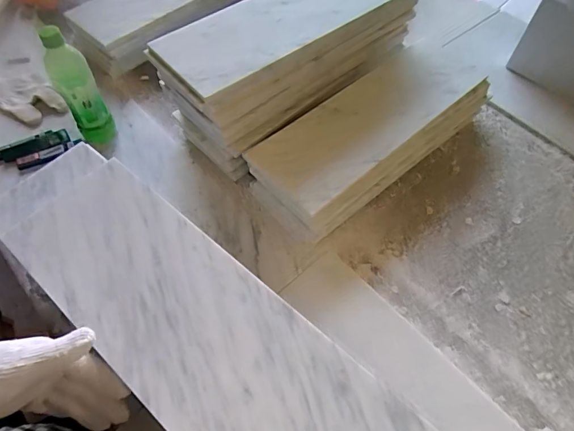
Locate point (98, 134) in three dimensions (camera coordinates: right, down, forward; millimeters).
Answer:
(-341, -146, 720)

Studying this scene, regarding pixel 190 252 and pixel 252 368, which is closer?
pixel 252 368

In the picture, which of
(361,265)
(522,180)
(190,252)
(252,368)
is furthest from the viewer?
(522,180)

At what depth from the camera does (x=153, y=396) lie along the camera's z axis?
1.161 feet

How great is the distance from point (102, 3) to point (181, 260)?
77.2 centimetres

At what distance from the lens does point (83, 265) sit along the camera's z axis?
41.5cm

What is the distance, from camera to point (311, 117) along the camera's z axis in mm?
654

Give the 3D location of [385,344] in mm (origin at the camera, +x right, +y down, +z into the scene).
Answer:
(137, 178, 551)

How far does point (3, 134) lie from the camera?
731 mm

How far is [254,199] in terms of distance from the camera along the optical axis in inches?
26.51

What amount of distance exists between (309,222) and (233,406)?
290 mm

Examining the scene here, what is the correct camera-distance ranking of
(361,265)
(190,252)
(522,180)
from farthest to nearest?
(522,180), (361,265), (190,252)

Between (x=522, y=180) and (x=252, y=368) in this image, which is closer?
(x=252, y=368)

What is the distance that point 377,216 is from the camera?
670 millimetres

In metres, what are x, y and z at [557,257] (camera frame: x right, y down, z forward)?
(0.434, 0.068, 0.640)

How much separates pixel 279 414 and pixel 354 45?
59.8cm

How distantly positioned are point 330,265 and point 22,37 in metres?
0.857

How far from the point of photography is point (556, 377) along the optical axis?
1.787ft

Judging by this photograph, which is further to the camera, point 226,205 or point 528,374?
point 226,205

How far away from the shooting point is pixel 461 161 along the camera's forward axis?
73.7 cm

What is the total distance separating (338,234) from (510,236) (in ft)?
0.937

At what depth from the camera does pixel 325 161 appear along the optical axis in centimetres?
62.1

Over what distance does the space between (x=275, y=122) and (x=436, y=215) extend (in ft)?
1.034
